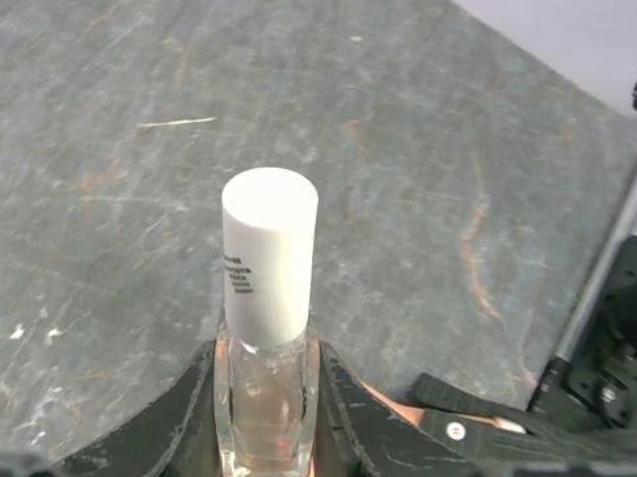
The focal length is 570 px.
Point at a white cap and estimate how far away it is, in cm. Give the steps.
Location: (269, 197)
Endpoints: (224, 257), (312, 257)
Size in the image = 312 - 224 = 88 px
Real size: about 1.4 cm
Depth = focal length * real size / size in the image = 570 * 1.4 / 88 = 9.1 cm
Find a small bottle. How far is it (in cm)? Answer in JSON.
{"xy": [265, 357], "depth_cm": 10.8}
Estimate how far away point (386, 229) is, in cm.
51.2
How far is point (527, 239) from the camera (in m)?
0.543
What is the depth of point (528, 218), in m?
0.555
